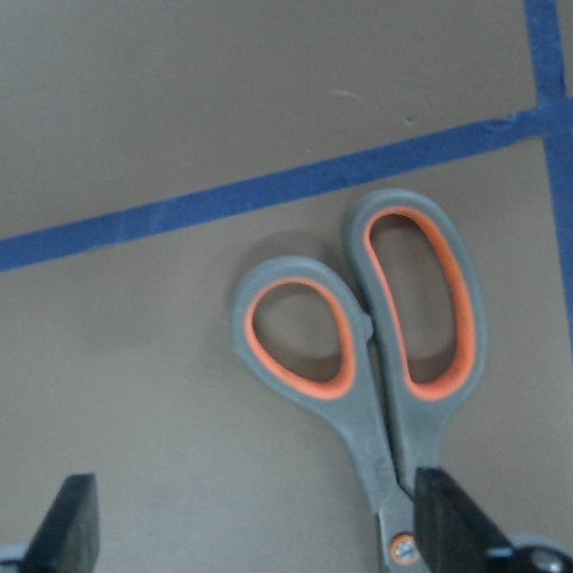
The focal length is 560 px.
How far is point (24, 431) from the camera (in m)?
0.186
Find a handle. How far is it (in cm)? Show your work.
Position in the image: (421, 408)
Opposite edges: (378, 344), (485, 320)
Size in pixels = √((485 - 378)² + (344 - 320)²) = 110 px
Physical size ≈ 3.6 cm
Depth = focal length × physical size / size in pixels = 560 × 3.6 / 110 = 18.3 cm
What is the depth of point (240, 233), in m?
0.177
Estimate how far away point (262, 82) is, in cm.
16.9
